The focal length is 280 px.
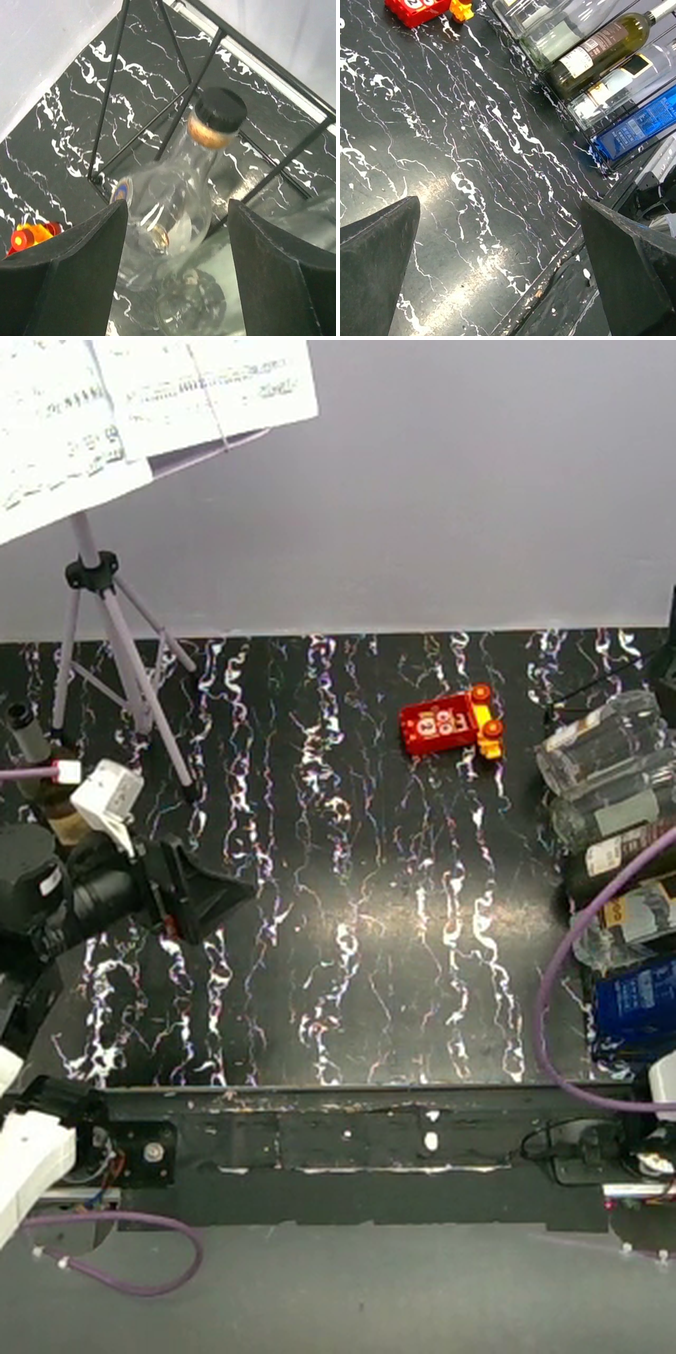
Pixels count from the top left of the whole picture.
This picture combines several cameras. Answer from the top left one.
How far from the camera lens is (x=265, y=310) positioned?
0.280 ft

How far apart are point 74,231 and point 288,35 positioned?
0.305m

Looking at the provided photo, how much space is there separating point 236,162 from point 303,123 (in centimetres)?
9.8

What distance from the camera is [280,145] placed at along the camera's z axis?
34.4 cm

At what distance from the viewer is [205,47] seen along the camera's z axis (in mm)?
390

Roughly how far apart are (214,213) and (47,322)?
0.992 feet

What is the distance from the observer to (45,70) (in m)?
0.436

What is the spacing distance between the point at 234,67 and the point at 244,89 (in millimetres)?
36

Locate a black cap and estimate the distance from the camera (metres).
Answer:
[221, 109], 0.144 metres

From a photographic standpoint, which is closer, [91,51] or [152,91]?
[152,91]

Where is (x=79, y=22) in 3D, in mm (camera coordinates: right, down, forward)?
(-134, -220, 419)

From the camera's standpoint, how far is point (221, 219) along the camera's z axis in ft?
1.064

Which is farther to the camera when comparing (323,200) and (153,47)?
(153,47)

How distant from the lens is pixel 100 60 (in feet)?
1.420

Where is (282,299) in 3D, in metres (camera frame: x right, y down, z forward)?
(0.031, 0.035, 0.071)

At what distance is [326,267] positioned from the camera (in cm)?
6.3

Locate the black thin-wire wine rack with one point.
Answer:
[291, 159]

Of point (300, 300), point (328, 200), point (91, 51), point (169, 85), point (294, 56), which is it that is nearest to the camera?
point (300, 300)

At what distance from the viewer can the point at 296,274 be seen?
0.063 metres
